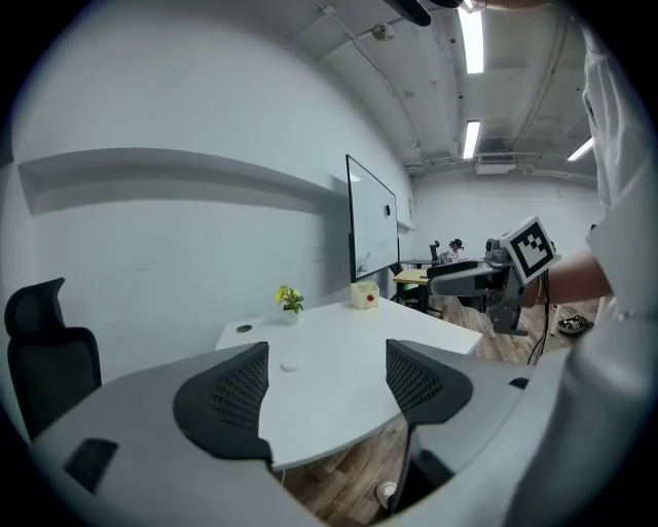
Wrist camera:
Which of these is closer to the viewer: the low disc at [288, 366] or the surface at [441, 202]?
the low disc at [288, 366]
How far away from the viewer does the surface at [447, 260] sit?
3.050 meters
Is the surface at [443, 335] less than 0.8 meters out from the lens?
yep
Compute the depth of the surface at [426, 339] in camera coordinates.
0.399 meters
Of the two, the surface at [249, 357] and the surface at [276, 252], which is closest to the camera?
the surface at [249, 357]
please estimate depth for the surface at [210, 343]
0.607 meters
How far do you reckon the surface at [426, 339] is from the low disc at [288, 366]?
0.407 meters
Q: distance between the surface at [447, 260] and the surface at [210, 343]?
4.180 meters
